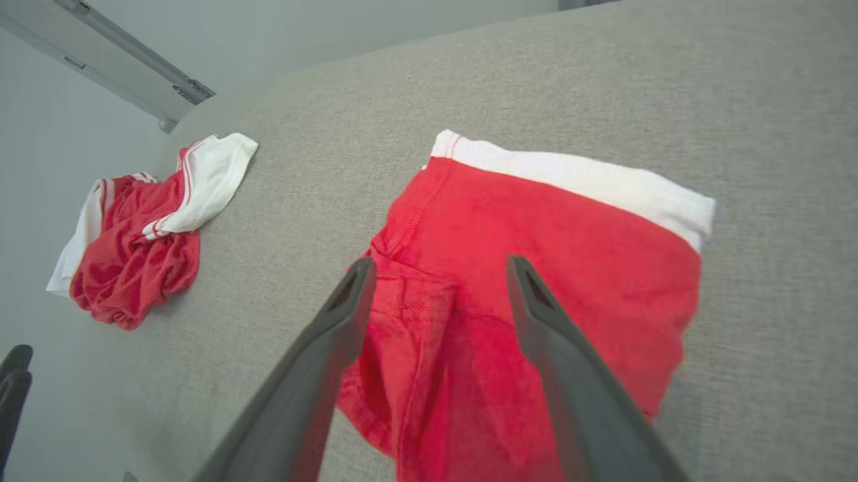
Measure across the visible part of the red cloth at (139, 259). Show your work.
Physical span ≈ 16.1 cm
Endpoints: (119, 326), (162, 183)
Span in the image = √((162 − 119)² + (326 − 183)²) = 149 px
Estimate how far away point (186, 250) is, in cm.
32.8
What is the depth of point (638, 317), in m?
0.136
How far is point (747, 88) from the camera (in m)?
0.168
